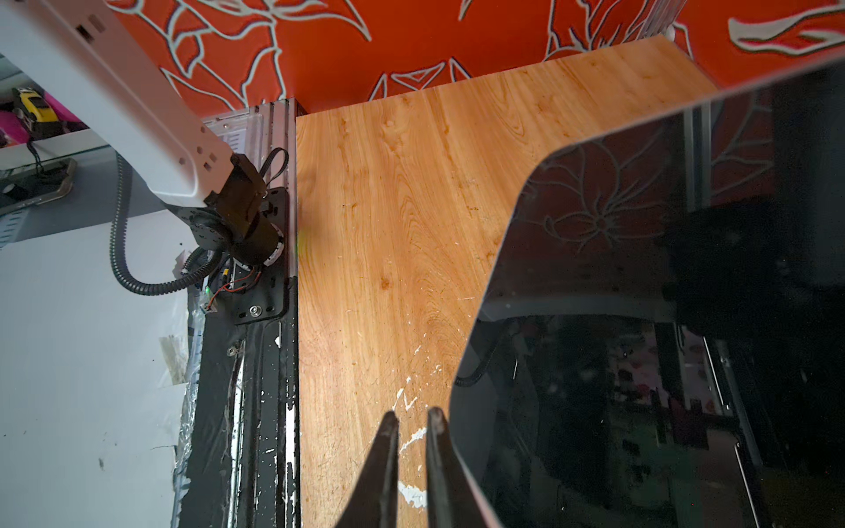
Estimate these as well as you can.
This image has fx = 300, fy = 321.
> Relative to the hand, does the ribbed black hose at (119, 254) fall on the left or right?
Left
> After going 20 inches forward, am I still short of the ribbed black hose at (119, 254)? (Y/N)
N
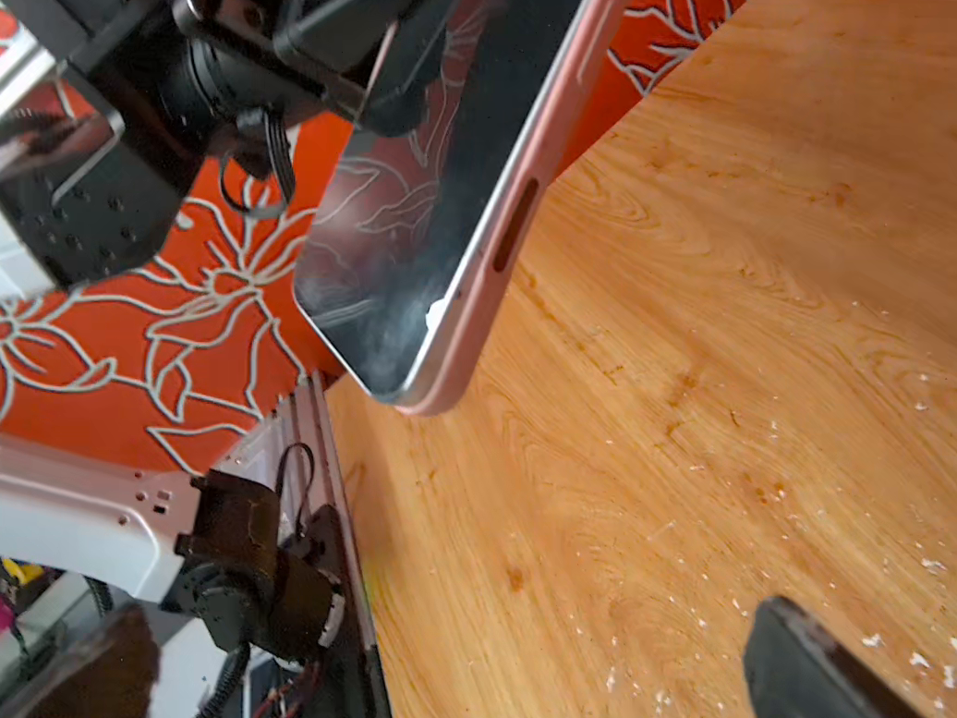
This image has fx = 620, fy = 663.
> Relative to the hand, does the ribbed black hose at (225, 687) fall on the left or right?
Left
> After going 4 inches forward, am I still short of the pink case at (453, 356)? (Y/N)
N
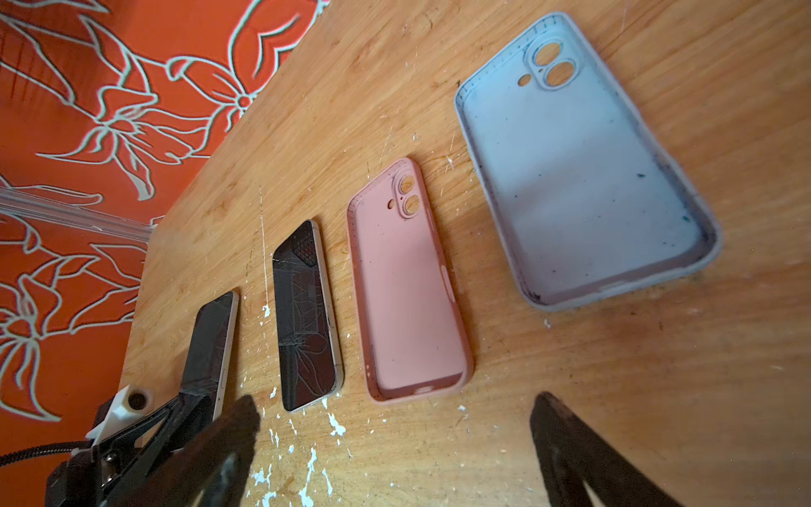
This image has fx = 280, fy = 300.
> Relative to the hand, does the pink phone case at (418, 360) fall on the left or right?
Right
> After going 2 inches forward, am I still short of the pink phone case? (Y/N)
Y
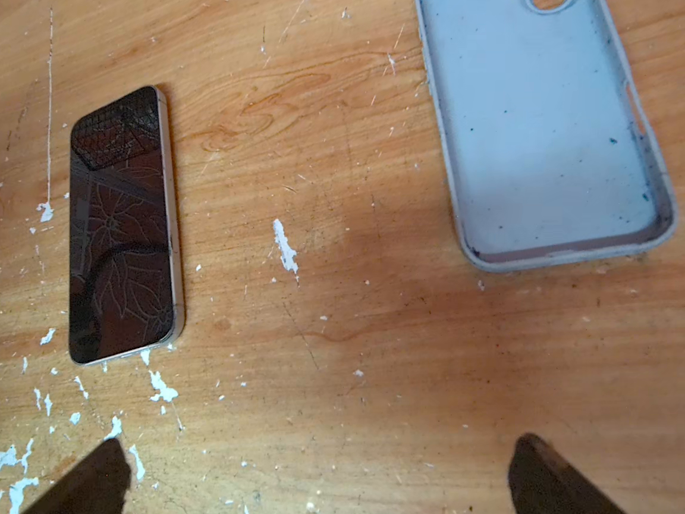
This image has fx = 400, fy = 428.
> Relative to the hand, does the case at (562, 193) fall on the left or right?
Right
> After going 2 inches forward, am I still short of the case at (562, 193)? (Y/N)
Y
